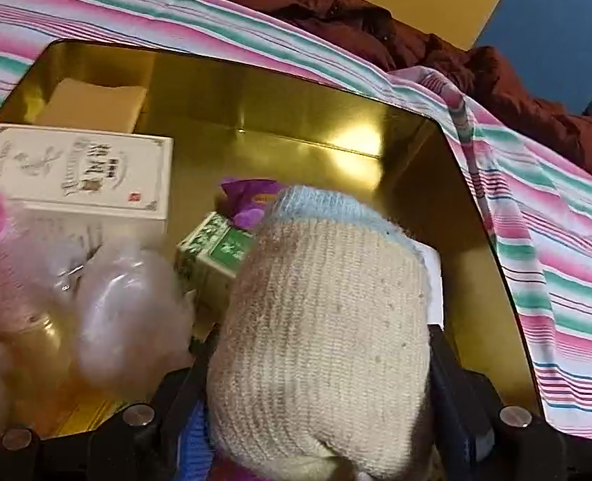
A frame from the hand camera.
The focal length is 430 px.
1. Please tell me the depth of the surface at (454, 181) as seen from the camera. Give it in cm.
26.4
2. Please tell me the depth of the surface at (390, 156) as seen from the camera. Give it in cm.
32.0
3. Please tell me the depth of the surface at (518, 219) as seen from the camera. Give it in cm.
33.0
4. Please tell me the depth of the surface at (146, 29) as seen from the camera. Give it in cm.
33.2
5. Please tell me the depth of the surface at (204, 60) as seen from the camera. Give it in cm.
24.5
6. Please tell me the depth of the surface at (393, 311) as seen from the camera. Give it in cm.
9.6
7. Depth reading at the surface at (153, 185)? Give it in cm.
17.6
